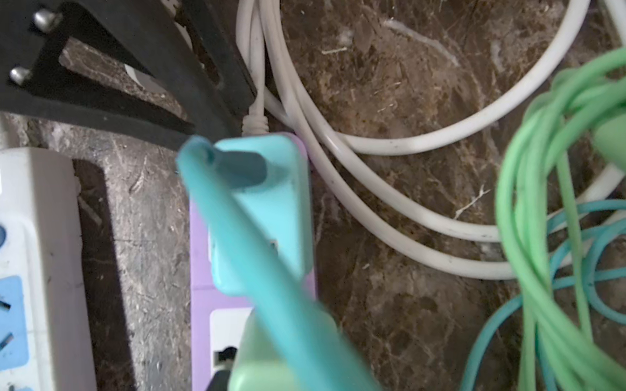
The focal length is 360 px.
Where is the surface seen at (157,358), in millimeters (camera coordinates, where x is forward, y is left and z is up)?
(168, 73, -71)

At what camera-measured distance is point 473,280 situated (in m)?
0.167

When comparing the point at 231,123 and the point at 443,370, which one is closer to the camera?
the point at 231,123

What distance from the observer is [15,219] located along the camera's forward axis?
0.478 ft

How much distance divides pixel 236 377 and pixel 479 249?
129 mm

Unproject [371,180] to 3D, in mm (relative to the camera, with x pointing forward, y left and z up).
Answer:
(158, -25, 6)

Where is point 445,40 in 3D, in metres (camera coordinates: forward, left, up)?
(0.177, -0.064, 0.071)

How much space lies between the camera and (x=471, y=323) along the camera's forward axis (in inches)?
6.52

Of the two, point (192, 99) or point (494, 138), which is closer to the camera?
point (192, 99)

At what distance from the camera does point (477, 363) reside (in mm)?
161

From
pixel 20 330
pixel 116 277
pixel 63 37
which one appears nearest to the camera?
pixel 63 37

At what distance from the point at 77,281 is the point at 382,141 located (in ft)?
0.497

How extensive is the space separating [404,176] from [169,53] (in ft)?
0.375

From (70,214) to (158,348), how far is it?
0.073 m

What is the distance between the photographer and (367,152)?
165 millimetres

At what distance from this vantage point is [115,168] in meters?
0.176

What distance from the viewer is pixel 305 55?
17.9 centimetres

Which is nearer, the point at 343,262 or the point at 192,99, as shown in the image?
the point at 192,99

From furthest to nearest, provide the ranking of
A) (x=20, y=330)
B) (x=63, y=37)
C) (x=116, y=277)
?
1. (x=116, y=277)
2. (x=20, y=330)
3. (x=63, y=37)

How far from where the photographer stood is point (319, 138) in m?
0.163

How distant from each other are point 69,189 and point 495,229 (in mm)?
197

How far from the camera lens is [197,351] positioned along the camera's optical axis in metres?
0.138
